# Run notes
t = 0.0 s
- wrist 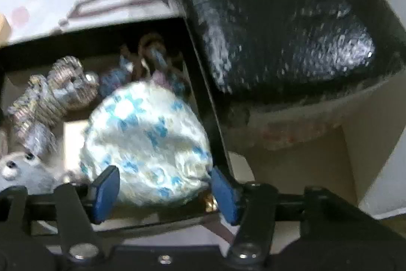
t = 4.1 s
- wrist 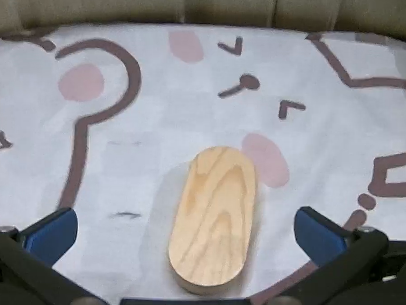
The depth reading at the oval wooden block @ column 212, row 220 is 18.5 centimetres.
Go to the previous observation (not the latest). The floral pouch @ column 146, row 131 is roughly 9.1 centimetres across.
